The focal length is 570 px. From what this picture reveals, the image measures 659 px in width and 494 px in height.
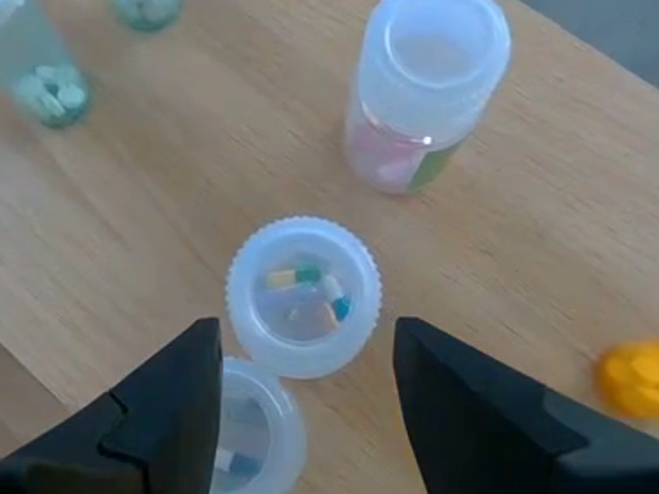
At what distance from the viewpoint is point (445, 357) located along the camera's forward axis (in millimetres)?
89

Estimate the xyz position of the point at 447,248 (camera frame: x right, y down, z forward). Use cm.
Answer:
(3.5, 0.0, 17.7)

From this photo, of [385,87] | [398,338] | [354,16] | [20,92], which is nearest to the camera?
[398,338]

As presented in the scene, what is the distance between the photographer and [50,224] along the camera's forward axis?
173 mm

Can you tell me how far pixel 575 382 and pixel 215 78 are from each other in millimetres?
144

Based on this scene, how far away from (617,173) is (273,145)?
0.350 feet

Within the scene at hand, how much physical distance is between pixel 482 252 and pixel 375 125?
5.8 centimetres

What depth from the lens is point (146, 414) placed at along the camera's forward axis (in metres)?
0.066

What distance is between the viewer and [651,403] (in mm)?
162

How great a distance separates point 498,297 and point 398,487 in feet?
0.202

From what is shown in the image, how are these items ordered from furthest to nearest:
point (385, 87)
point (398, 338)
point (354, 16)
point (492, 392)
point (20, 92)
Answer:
1. point (354, 16)
2. point (20, 92)
3. point (385, 87)
4. point (398, 338)
5. point (492, 392)

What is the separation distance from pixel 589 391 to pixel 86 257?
0.154 meters

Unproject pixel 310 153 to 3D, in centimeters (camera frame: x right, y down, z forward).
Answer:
(-0.6, -3.0, 18.2)

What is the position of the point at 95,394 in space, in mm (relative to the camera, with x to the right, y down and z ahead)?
(-70, 44, 164)

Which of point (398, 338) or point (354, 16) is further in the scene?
point (354, 16)

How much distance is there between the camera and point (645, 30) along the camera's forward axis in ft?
4.328

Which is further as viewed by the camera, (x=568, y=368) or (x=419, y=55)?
(x=568, y=368)

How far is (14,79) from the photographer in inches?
5.97

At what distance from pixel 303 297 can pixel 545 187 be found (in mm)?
104

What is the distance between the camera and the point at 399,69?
0.123 m

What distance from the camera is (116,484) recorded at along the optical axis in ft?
0.159

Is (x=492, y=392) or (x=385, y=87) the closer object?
(x=492, y=392)

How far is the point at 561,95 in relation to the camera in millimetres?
190
